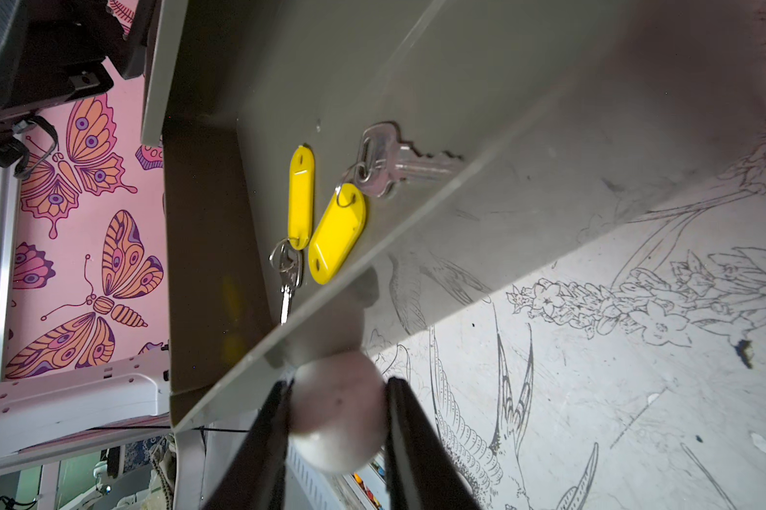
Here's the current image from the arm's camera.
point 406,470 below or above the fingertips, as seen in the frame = below
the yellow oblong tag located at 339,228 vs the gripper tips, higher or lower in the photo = higher
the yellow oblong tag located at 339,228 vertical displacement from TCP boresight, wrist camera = 2.1 cm up
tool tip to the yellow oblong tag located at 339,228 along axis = 5.7 cm
